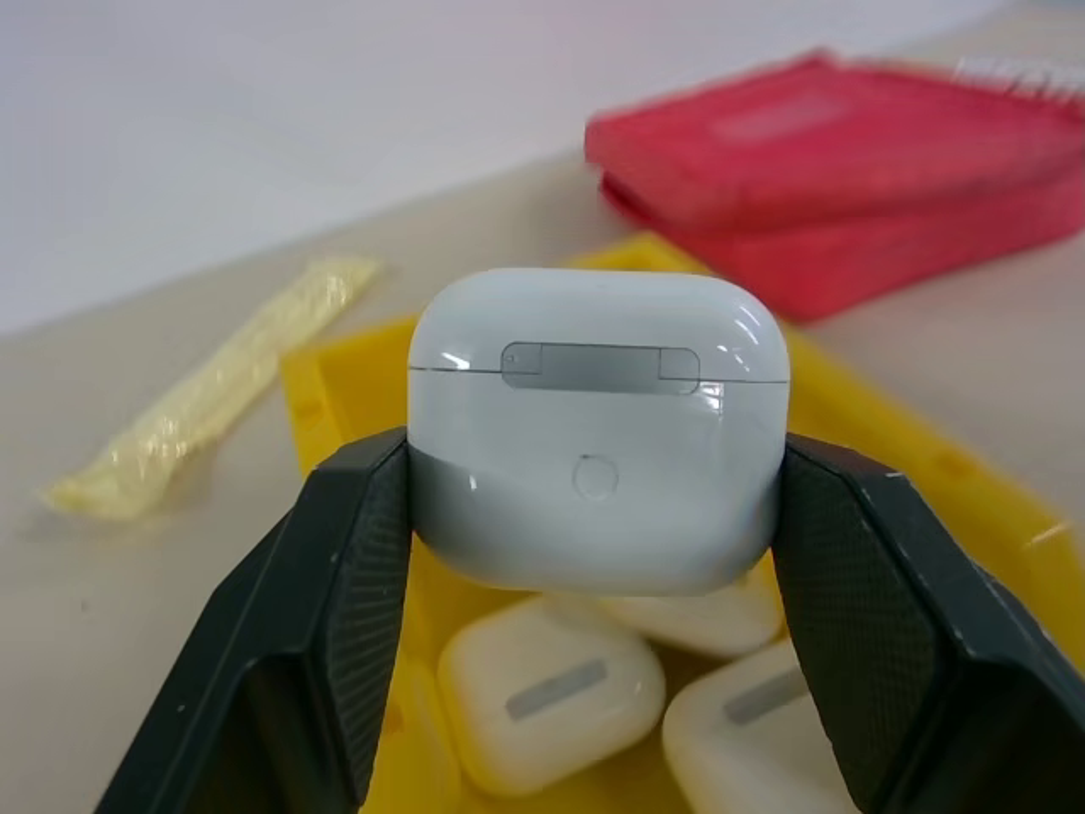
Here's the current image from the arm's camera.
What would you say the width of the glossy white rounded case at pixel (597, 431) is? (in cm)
5.1cm
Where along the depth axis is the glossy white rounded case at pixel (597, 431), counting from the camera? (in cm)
8.8cm
